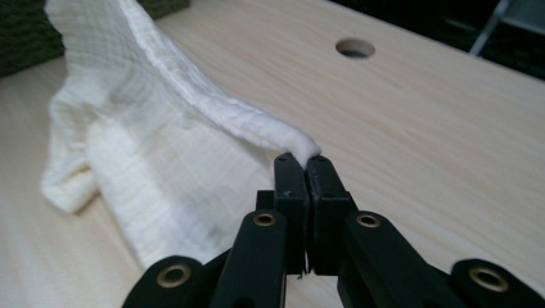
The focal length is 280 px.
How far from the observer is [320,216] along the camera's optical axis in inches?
2.93

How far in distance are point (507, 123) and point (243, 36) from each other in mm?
299

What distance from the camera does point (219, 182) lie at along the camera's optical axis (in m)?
0.186

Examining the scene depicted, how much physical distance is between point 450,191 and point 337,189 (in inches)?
7.10

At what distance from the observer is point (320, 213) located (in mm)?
74

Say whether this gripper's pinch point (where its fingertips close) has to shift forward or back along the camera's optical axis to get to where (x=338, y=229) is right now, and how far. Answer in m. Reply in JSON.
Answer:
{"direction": "back", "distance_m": 0.038}

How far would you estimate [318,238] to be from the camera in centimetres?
7.5

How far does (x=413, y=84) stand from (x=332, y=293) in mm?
229

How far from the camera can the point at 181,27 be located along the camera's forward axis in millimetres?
375

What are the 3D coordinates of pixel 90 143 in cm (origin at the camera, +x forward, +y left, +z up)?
(21.8, 14.2, 0.8)

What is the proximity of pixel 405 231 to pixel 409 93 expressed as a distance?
15.5cm

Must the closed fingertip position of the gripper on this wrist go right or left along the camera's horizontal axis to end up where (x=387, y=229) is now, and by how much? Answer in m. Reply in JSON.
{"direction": "right", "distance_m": 0.018}

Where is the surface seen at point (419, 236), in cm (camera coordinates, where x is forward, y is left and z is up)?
(19.3, -10.2, -5.8)

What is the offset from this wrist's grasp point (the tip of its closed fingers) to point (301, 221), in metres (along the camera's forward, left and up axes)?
(-0.036, 0.001, -0.012)

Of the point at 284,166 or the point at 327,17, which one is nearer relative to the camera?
the point at 284,166

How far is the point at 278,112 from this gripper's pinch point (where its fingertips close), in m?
0.166

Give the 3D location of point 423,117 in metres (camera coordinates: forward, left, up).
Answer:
(0.263, -0.143, 0.034)

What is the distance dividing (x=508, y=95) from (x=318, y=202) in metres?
0.311

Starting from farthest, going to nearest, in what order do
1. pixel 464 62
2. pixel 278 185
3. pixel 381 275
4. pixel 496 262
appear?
1. pixel 464 62
2. pixel 496 262
3. pixel 278 185
4. pixel 381 275

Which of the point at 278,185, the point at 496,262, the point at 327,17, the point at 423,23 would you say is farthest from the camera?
the point at 423,23

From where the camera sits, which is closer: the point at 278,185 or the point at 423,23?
the point at 278,185

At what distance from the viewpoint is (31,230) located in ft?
0.658

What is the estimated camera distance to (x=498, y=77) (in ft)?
0.968

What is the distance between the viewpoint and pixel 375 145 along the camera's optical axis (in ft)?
0.800

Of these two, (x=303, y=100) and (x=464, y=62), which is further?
(x=464, y=62)

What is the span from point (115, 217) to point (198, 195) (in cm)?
6.6

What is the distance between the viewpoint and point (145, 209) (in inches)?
7.68
